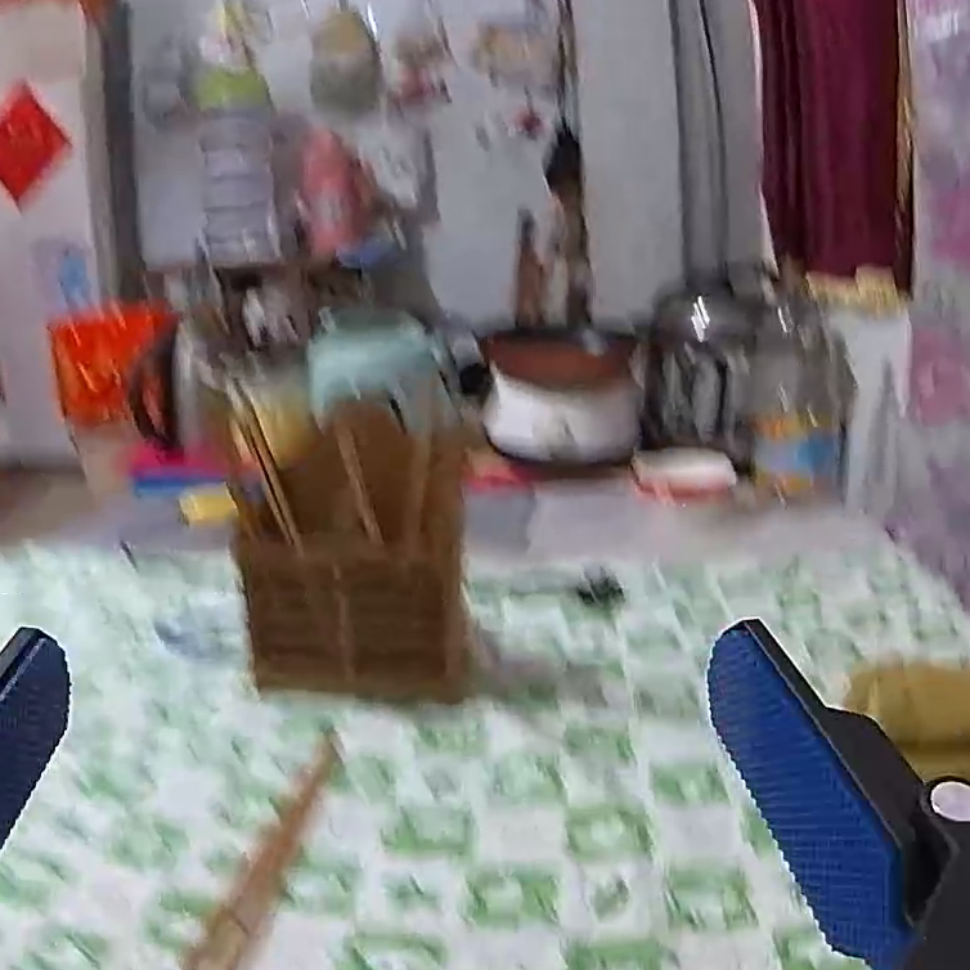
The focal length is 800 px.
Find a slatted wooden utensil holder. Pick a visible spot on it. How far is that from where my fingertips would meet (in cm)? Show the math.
Where the fingertips would meet: at (396, 627), depth ≈ 12.9 cm
Slatted wooden utensil holder: at (349, 610), depth ≈ 50.5 cm
Forward = object depth - fingertip depth = 50.5 - 12.9 = 37.6 cm
Right of the fingertips ≈ -2.8 cm
Down from the fingertips ≈ 9.5 cm
Distance = √(forward² + right² + down²) = √(37.6² + (-2.8)² + 9.5²) = 38.9 cm
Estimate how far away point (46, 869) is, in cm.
32.5
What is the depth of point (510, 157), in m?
2.54
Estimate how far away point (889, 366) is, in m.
0.88
